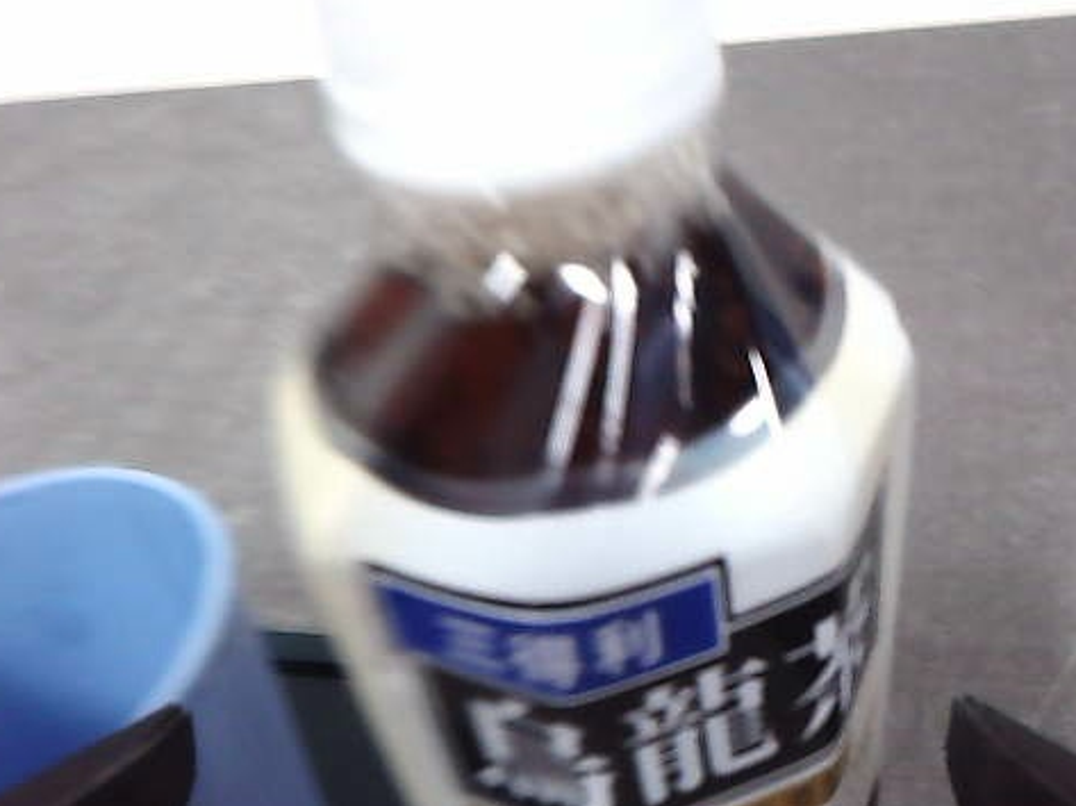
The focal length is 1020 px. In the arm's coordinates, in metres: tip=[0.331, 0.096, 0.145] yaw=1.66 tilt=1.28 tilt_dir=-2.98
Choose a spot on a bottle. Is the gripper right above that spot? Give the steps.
Bottle: pixel (592, 436)
Going straight down, the gripper lands at: (576, 735)
Error right in the image ≈ 0.013 m
Error up in the image ≈ -0.013 m (as if seen from straight overhead; perspective puts the point's pixel above the landing spot)
Image right, in the arm's axes = (cos(yaw), sin(yaw)) = (cos(1.66), sin(1.66)) = (-0.089, 0.996)
Image up, in the arm's axes = (-sin(yaw), cos(yaw)) = (-0.996, -0.089)
Move = error right · image right + error up · image up = 0.013 · (-0.089, 0.996) + (-0.013) · (-0.996, -0.089) = (0.012, 0.014) m
Goal = tip + move = (0.331, 0.096) + (0.012, 0.014) = (0.343, 0.110) m
Length of the move = √(0.012² + 0.014²) = 0.018 m
Lined up (within 0.02 m)? 0.018 < 0.02, so yes
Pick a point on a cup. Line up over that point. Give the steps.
Cup: pixel (46, 606)
Going straight down, the gripper lands at: (576, 735)
Error right in the image ≈ -0.112 m
Error up in the image ≈ 0.067 m
Image right, in the arm's axes = (cos(yaw), sin(yaw)) = (cos(1.66), sin(1.66)) = (-0.089, 0.996)
Image up, in the arm's axes = (-sin(yaw), cos(yaw)) = (-0.996, -0.089)
Move = error right · image right + error up · image up = -0.112 · (-0.089, 0.996) + 0.067 · (-0.996, -0.089) = (-0.057, -0.118) m
Goal = tip + move = (0.331, 0.096) + (-0.057, -0.118) = (0.274, -0.022) m
Length of the move = √((-0.057)² + (-0.118)²) = 0.131 m
Already lined up (within 0.02 m)? 0.131 ≥ 0.02, so no
